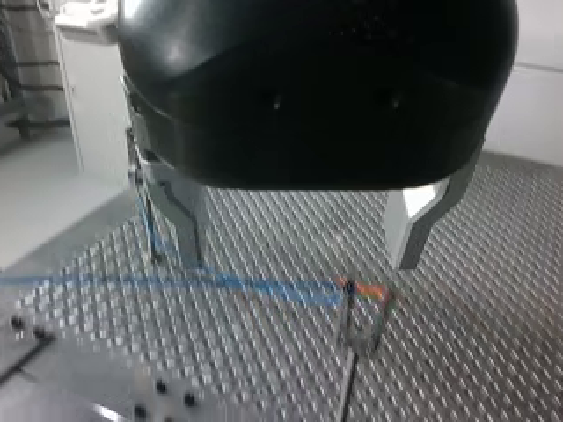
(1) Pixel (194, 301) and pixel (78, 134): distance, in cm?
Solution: 162.7 cm.
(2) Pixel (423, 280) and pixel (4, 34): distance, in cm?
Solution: 205.0 cm.
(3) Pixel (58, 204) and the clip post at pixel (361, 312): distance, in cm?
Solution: 161.8 cm.
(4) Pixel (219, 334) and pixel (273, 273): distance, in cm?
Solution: 11.4 cm.
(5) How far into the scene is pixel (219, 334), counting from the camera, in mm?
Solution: 534 mm.
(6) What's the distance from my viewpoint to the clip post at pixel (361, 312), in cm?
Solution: 57.6 cm.
